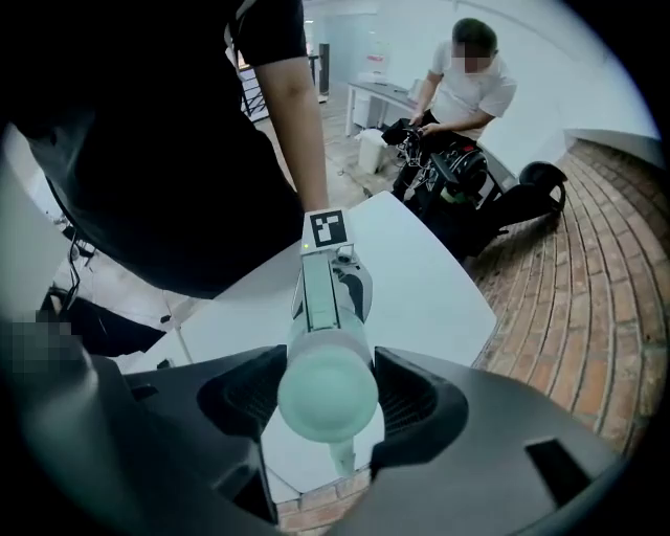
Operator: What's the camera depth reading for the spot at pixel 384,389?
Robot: 7 centimetres
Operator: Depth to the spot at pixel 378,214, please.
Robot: 47 centimetres
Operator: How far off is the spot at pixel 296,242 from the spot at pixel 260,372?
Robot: 40 centimetres
